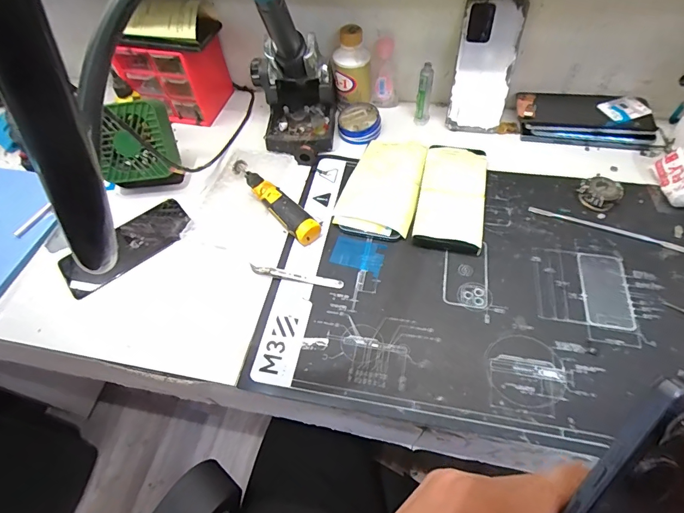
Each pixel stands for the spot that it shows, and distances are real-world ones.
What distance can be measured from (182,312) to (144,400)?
68.5 centimetres

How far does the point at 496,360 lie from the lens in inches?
15.14

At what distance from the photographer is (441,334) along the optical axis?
1.330ft

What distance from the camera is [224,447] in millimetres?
1058

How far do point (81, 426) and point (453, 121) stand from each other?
1153mm

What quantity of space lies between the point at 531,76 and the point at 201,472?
656 mm

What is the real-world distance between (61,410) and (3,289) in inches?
27.09

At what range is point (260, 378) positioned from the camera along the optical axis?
384mm

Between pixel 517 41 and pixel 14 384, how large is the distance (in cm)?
109.8

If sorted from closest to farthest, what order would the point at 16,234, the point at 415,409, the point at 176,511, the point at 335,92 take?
the point at 415,409, the point at 176,511, the point at 16,234, the point at 335,92

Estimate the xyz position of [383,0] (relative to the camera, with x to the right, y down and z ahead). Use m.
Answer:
(0.055, -0.336, 0.515)

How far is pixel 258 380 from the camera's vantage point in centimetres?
38.4

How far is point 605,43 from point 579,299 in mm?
345

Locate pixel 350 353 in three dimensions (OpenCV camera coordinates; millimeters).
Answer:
(9, 98, 397)

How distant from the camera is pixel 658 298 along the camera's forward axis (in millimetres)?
412

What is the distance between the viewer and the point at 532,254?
1.482ft

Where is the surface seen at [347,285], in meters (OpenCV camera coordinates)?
(0.006, 0.032, 0.443)

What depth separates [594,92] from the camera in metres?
0.554

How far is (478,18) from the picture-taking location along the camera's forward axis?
0.492 m

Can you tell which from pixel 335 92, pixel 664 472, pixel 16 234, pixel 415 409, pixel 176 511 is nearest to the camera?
pixel 664 472

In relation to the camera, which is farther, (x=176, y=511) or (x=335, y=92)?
(x=335, y=92)

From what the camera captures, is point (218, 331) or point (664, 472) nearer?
point (664, 472)

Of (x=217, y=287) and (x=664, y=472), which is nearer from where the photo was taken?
(x=664, y=472)
